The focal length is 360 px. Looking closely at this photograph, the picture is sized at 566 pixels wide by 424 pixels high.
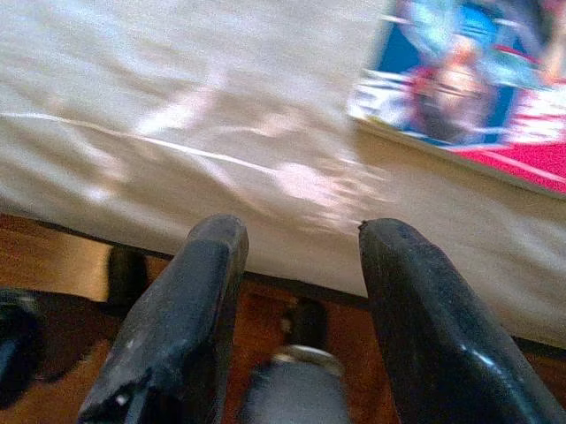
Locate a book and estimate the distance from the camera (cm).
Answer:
[478,98], 18.5 cm

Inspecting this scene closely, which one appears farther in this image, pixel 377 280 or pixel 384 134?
pixel 384 134

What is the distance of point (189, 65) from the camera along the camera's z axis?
0.193 metres

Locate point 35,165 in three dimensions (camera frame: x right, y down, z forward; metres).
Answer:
(-0.139, -0.023, 0.198)

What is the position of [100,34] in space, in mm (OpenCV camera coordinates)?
(-94, -90, 183)

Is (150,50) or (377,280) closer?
(377,280)

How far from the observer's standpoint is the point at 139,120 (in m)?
0.199

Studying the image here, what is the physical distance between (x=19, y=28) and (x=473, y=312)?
0.227m

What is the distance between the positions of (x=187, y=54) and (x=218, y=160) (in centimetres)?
6.0

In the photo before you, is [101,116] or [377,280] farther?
[101,116]

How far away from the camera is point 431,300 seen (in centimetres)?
6.2

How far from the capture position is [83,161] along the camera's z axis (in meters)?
0.204

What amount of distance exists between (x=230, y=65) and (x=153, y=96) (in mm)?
46

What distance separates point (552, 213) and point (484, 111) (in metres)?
0.077

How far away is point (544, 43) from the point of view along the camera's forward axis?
18.4cm

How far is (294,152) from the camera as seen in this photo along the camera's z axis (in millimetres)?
207

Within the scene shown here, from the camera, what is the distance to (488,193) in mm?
204

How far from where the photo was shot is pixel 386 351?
0.082 m
